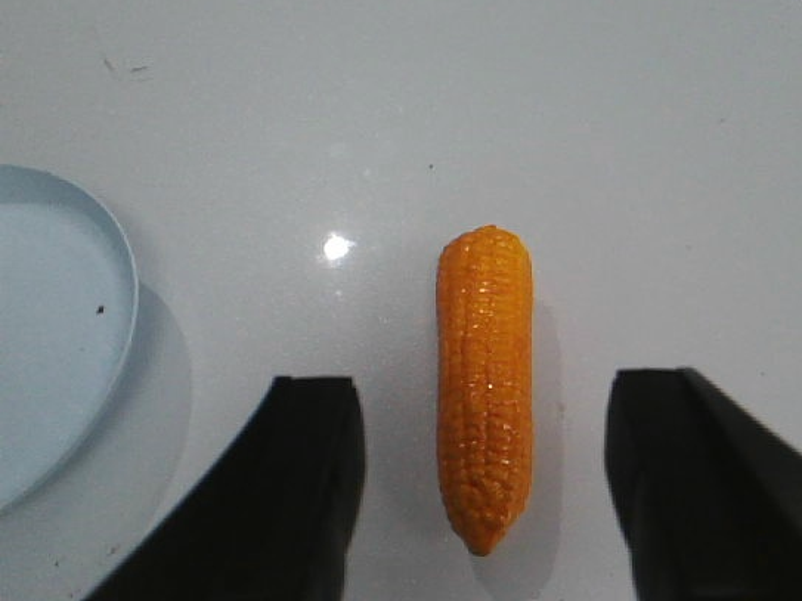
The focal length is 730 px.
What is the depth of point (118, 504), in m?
0.319
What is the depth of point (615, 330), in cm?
34.6
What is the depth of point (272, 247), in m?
0.381
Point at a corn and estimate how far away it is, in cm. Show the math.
Position in the image: (483, 276)
Opposite edges: (485, 226), (485, 554)
Size in pixels = 554 - 226 = 328 px
True size ~ 13.6 cm
Depth = focal length * true size / size in pixels = 730 * 13.6 / 328 = 30.3 cm
